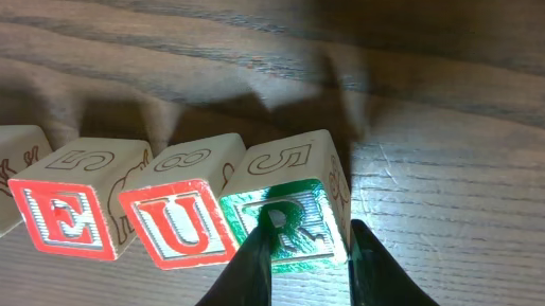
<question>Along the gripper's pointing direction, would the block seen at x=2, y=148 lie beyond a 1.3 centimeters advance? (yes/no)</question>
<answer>Yes.</answer>
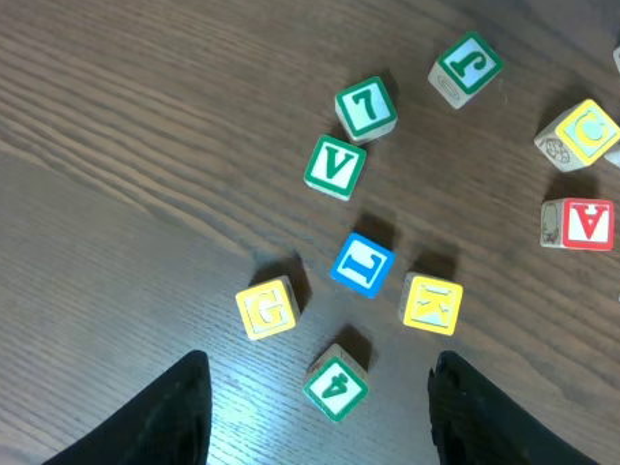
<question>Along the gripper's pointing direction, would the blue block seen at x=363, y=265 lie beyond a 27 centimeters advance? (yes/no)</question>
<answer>No.</answer>
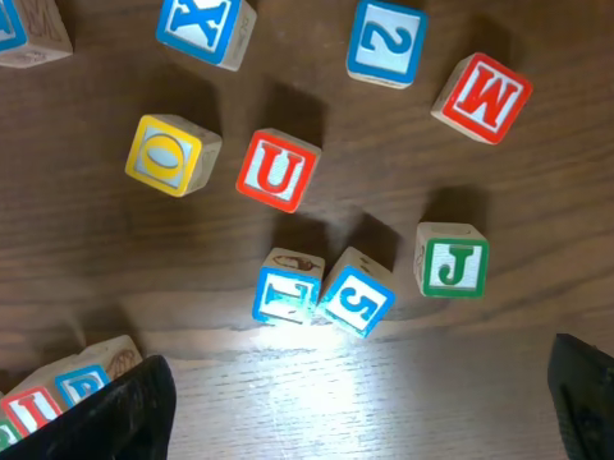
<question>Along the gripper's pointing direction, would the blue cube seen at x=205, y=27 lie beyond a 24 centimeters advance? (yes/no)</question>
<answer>No.</answer>
